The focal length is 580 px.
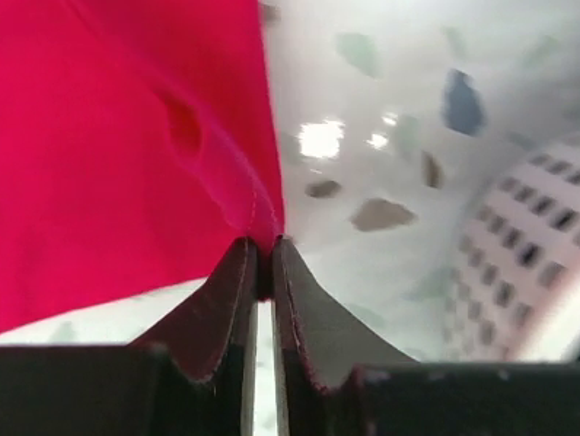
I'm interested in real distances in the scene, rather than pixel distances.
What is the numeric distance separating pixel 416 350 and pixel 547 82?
10.6cm

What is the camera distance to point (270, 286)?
109 mm

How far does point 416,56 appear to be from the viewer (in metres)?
0.173

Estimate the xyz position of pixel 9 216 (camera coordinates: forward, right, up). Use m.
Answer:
(0.182, -0.091, 0.000)

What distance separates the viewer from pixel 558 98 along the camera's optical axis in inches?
7.21

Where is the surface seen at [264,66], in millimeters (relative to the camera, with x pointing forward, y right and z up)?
(169, -8, 45)

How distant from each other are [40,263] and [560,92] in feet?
0.585

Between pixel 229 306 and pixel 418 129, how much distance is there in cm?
10.9

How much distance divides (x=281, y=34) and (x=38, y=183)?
0.293 ft

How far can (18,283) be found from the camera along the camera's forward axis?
191 mm

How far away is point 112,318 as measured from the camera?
201 millimetres

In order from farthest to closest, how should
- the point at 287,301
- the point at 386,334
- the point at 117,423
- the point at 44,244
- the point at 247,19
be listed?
1. the point at 386,334
2. the point at 44,244
3. the point at 247,19
4. the point at 287,301
5. the point at 117,423

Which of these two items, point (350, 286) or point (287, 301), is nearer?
point (287, 301)

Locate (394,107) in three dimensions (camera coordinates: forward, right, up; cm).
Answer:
(17.9, 3.2, 3.5)

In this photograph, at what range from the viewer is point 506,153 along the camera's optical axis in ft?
0.622

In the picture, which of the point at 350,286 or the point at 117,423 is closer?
the point at 117,423

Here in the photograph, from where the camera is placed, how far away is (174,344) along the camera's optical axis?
0.264 feet

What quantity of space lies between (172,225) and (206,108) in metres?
0.041

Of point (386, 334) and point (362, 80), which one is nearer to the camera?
point (362, 80)

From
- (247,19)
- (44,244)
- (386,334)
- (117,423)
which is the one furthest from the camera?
(386,334)

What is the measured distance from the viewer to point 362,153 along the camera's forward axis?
0.605 ft

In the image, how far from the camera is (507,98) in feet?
0.596

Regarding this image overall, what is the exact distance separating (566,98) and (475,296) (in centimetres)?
7.4
